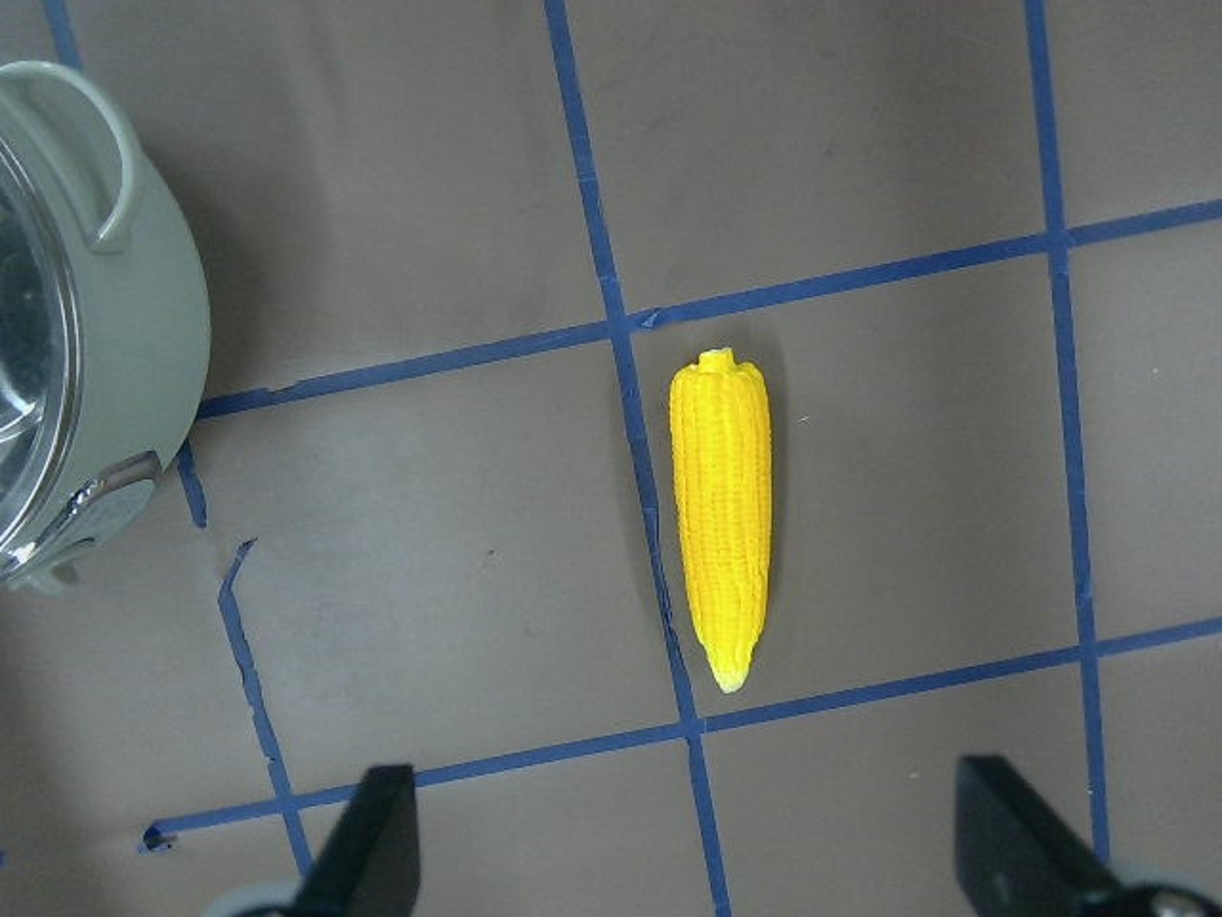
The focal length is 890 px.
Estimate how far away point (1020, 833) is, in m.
0.122
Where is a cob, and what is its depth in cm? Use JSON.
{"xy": [718, 400], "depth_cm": 44.1}
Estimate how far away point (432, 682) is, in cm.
51.4
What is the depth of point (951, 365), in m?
0.484
